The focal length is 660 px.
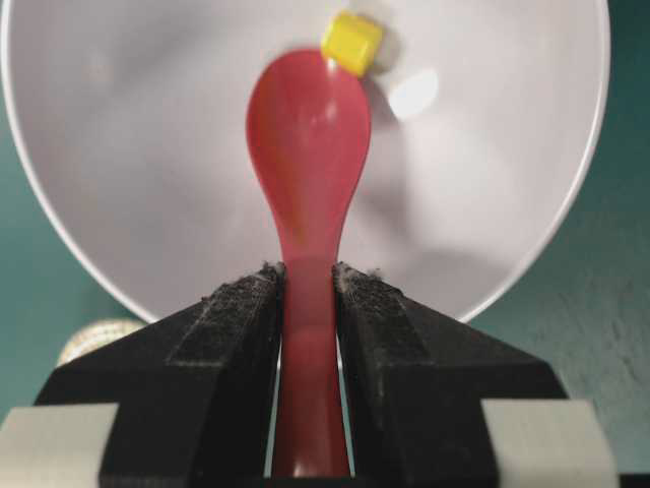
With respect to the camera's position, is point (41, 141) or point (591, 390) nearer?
point (41, 141)

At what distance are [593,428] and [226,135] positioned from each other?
17.5cm

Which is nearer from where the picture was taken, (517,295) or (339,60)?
(339,60)

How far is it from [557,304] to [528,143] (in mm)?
83

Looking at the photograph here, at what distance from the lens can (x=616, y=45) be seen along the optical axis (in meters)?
0.208

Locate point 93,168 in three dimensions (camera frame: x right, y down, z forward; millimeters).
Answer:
(-67, -25, 194)

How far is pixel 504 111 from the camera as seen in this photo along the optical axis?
18.4cm

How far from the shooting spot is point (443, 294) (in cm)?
17.9

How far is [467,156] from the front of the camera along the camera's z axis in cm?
19.6

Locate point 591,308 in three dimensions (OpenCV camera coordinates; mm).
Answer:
(95, 19, 232)

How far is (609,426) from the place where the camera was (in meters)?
0.242

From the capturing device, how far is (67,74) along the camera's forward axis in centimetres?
18.8

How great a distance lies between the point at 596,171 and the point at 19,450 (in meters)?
0.200

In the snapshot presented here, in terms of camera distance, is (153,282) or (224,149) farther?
(224,149)

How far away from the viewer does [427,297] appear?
182mm

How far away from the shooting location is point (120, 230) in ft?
0.642

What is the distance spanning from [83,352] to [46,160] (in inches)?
3.51

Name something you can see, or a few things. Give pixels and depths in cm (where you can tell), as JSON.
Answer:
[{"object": "white bowl", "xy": [529, 203], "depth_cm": 16.8}, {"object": "pink-red spoon", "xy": [306, 151]}]
